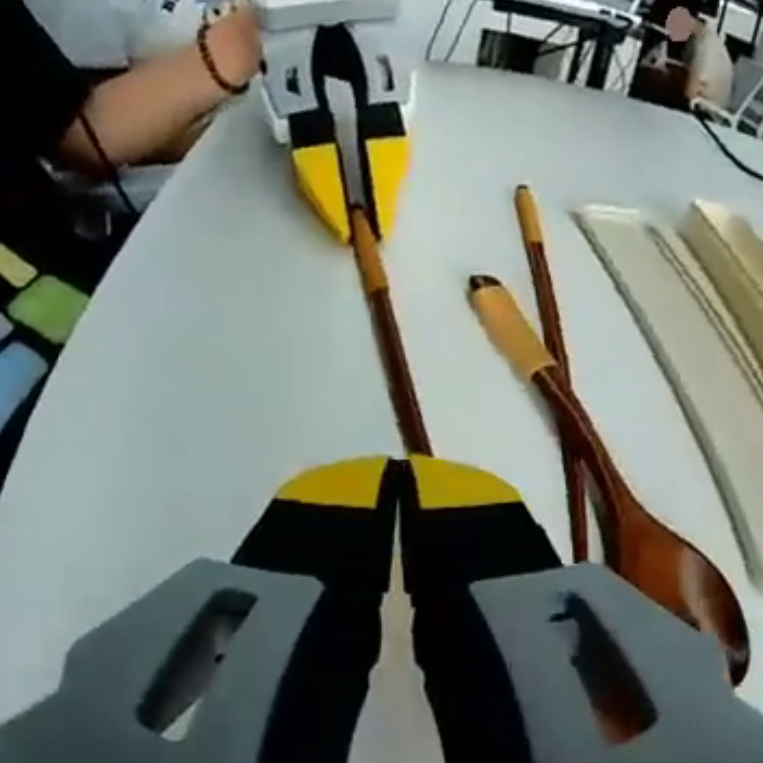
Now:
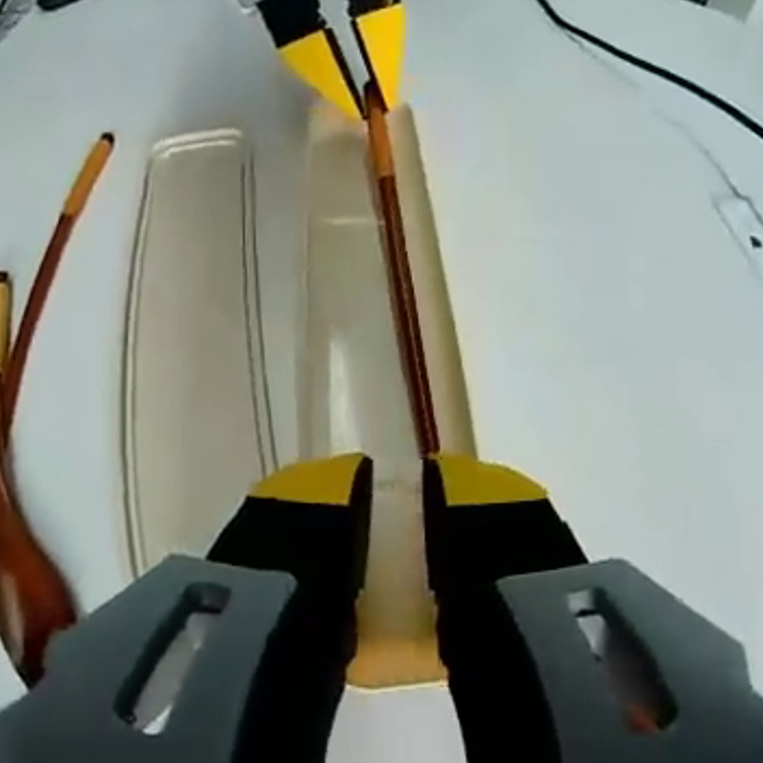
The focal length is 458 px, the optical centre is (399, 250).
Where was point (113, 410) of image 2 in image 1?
[667, 401]
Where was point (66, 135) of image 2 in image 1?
[453, 175]
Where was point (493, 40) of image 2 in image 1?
[720, 178]
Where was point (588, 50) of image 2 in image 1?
out of view
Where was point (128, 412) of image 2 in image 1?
[683, 399]
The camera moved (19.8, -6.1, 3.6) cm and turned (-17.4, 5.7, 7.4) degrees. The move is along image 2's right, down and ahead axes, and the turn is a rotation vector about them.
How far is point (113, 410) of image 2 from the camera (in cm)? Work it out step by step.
Same point in image 1: (667, 401)
Lens distortion: too large to triangulate
Estimated depth ≈ 13.5 cm
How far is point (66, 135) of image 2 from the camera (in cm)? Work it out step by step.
Same point in image 1: (453, 175)
Lens distortion: too large to triangulate
Estimated depth ≈ 21.9 cm
